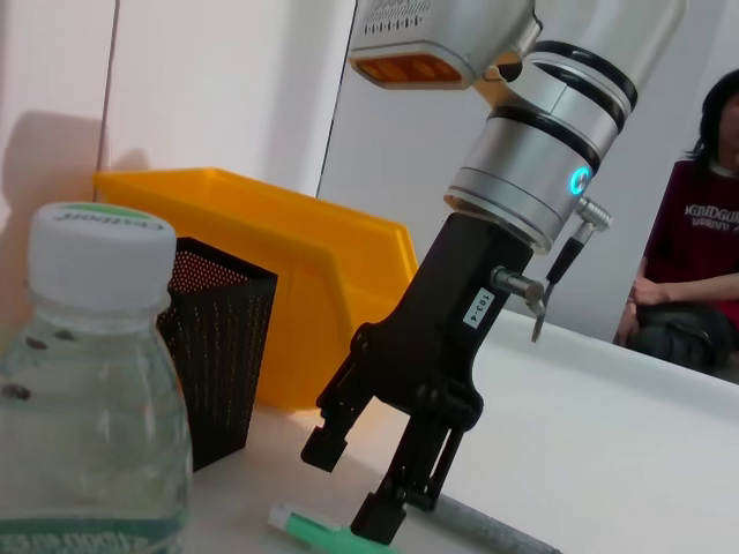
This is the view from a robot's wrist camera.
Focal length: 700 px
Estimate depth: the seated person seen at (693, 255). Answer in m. 2.013 meters
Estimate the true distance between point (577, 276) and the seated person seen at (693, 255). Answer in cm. 137.8 centimeters
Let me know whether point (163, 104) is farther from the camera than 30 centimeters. yes
